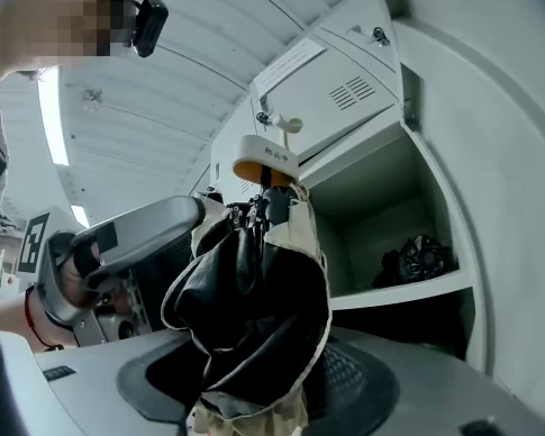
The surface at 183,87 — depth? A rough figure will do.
approximately 4 ft
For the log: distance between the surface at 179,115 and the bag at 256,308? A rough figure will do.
approximately 6 ft
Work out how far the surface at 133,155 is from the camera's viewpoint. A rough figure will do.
approximately 5 ft
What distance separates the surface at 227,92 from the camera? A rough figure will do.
approximately 4 ft
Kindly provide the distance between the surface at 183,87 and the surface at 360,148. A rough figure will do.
approximately 5 ft
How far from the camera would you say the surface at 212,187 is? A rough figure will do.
approximately 2 ft
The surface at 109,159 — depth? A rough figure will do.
approximately 5 ft
